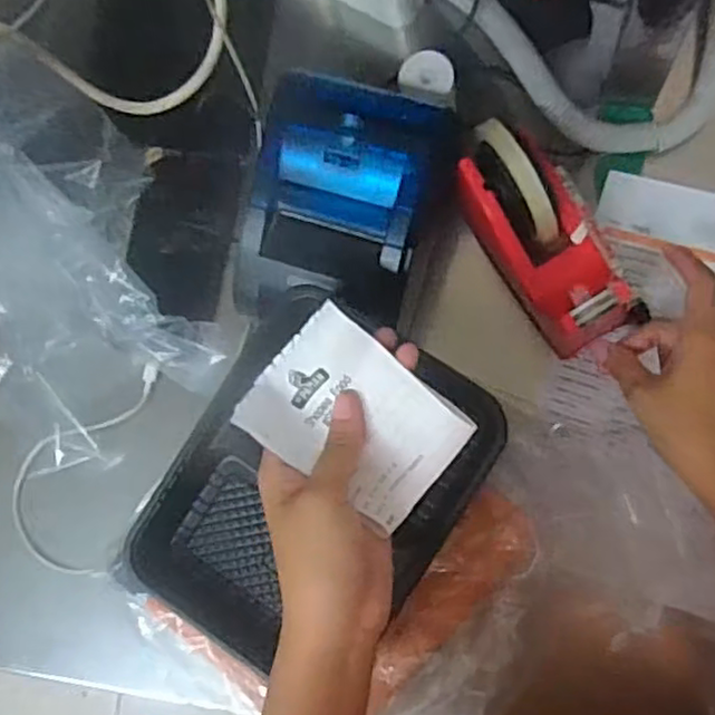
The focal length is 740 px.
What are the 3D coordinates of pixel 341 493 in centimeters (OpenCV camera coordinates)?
(-0.7, 6.8, 35.6)

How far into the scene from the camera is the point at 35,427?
61.8 cm

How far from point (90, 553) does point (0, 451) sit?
113 millimetres

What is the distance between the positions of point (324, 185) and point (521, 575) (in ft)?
0.955

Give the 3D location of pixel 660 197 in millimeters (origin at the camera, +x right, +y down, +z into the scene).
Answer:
(224, -113, 552)

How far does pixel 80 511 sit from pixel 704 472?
490 mm

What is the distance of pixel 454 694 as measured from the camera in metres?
0.508

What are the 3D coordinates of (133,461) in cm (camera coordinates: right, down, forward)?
(-19.1, 9.3, 64.2)

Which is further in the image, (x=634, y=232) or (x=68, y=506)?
(x=68, y=506)

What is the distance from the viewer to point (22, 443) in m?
0.624

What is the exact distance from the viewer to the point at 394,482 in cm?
38.1

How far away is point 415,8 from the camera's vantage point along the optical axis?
2.012 feet

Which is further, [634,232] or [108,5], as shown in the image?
[108,5]

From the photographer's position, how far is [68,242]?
21.44 inches

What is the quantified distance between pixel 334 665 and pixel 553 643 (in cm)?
27.9

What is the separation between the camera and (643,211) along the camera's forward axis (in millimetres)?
555

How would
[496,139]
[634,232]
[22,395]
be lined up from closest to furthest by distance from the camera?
[496,139], [634,232], [22,395]

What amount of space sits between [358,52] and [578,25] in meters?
0.191

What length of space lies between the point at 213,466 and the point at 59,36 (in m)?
0.428

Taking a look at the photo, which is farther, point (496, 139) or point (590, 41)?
point (590, 41)

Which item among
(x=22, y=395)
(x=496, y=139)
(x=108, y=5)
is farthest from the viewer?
(x=108, y=5)

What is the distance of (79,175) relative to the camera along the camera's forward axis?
58.3 cm

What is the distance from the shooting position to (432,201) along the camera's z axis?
559 mm
